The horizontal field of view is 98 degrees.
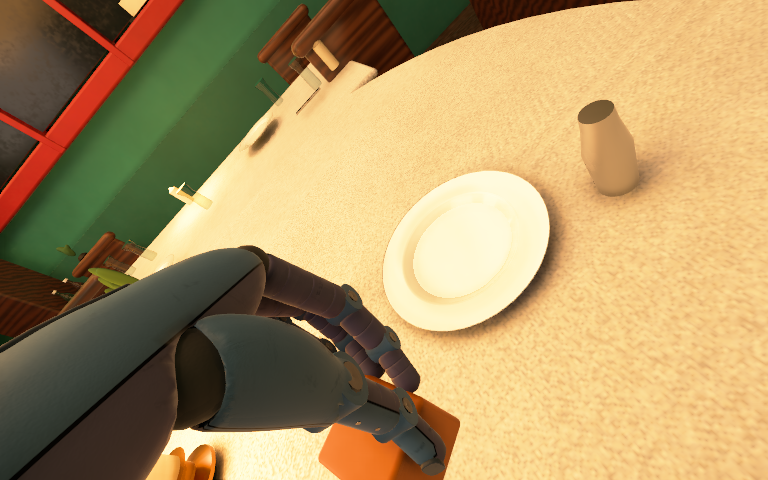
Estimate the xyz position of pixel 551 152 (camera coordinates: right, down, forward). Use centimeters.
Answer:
(27.7, -14.5, 55.5)

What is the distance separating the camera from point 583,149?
413mm

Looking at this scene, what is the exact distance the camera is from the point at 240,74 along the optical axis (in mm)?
2584

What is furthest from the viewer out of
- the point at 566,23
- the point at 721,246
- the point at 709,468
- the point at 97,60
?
the point at 97,60

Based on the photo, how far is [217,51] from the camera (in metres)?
2.492

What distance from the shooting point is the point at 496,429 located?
396 millimetres

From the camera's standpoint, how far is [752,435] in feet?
0.905

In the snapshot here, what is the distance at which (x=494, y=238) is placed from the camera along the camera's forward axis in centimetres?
53.1

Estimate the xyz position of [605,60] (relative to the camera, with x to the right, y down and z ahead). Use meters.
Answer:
(0.386, -0.313, 0.584)

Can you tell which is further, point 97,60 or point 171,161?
point 171,161

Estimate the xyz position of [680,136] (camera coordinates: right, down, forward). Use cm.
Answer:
(38.6, -13.5, 43.7)

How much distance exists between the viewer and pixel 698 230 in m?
0.372

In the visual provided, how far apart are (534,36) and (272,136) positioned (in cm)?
135.1

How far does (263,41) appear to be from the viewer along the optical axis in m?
2.528

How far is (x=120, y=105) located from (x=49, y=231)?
4.013ft

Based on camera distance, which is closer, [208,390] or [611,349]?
[208,390]

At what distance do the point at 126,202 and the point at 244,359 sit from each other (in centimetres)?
341.2

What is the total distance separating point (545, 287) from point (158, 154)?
3.082m

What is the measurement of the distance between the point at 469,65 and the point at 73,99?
2.738m

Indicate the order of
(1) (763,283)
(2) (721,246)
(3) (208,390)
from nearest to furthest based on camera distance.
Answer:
(3) (208,390), (1) (763,283), (2) (721,246)

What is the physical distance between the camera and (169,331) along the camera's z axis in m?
0.074

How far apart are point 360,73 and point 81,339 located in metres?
1.489

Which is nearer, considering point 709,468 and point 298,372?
point 298,372
